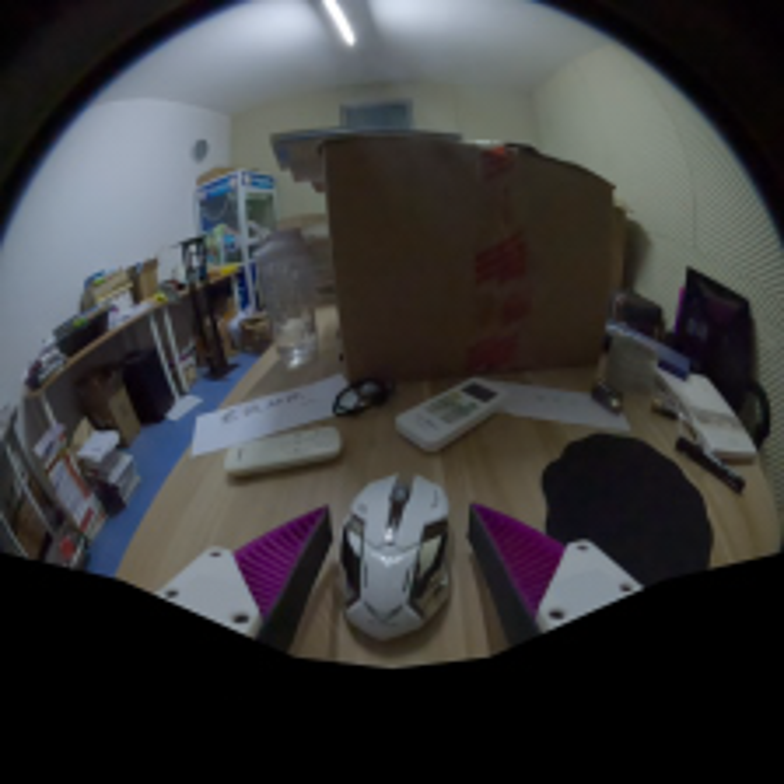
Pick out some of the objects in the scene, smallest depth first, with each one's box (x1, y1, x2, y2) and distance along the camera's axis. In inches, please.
- white computer mouse: [340, 476, 448, 640]; 6.3 in
- white remote control: [224, 427, 343, 476]; 10.8 in
- white remote control: [396, 378, 504, 452]; 11.7 in
- cardboard box: [322, 136, 616, 382]; 12.8 in
- white paper sheet: [494, 382, 630, 430]; 13.8 in
- white paper sheet: [192, 374, 346, 455]; 14.6 in
- cardboard box: [242, 315, 270, 354]; 91.8 in

